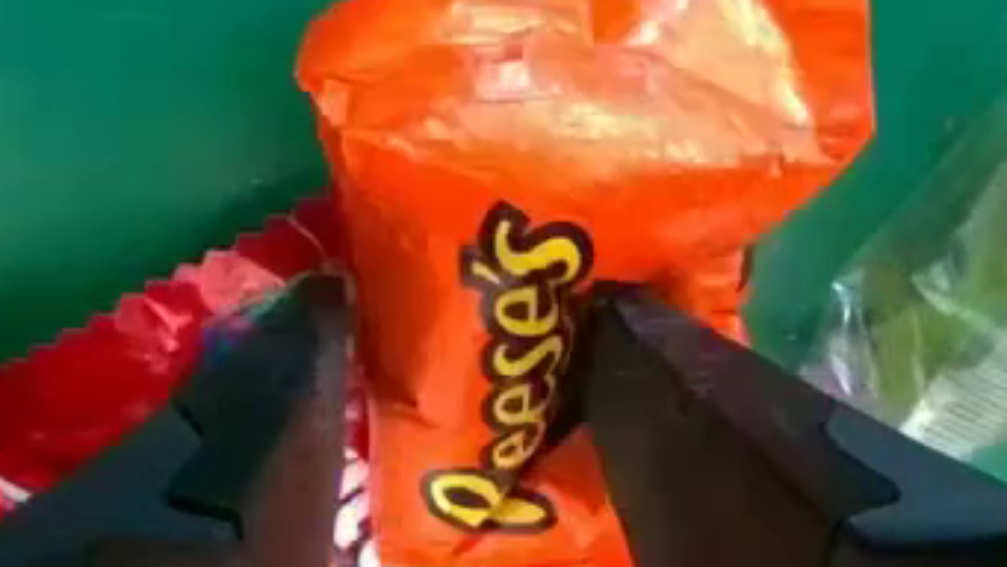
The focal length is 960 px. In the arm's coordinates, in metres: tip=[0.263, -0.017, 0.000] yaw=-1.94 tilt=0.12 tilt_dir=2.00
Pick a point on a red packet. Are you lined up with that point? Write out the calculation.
Red packet: at (51, 441)
Where the gripper would land: (492, 336)
Gap right in the image ≈ -0.052 m
Gap up in the image ≈ -0.014 m
Image right, in the arm's axes = (cos(yaw), sin(yaw)) = (cos(-1.94), sin(-1.94)) = (-0.361, -0.933)
Image up, in the arm's axes = (-sin(yaw), cos(yaw)) = (0.933, -0.361)
Move = gap right × image right + gap up × image up = -0.052 × (-0.361, -0.933) + (-0.014) × (0.933, -0.361) = (0.006, 0.054) m
Goal = tip + move = (0.263, -0.017) + (0.006, 0.054) = (0.269, 0.037) m
Distance to move = √(0.006² + 0.054²) = 0.054 m
Lined up (within 0.02 m)? 0.054 ≥ 0.02, so no
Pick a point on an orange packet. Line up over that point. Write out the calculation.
Orange packet: at (476, 352)
Where the gripper would land: (492, 336)
Gap right in the image ≈ -0.001 m
Gap up in the image ≈ 0.009 m
Image right, in the arm's axes = (cos(yaw), sin(yaw)) = (cos(-1.94), sin(-1.94)) = (-0.361, -0.933)
Image up, in the arm's axes = (-sin(yaw), cos(yaw)) = (0.933, -0.361)
Move = gap right × image right + gap up × image up = -0.001 × (-0.361, -0.933) + 0.009 × (0.933, -0.361) = (0.009, -0.002) m
Goal = tip + move = (0.263, -0.017) + (0.009, -0.002) = (0.272, -0.019) m
Distance to move = √(0.009² + (-0.002)²) = 0.009 m
Lined up before the move (within 0.02 m)? 0.009 < 0.02, so yes
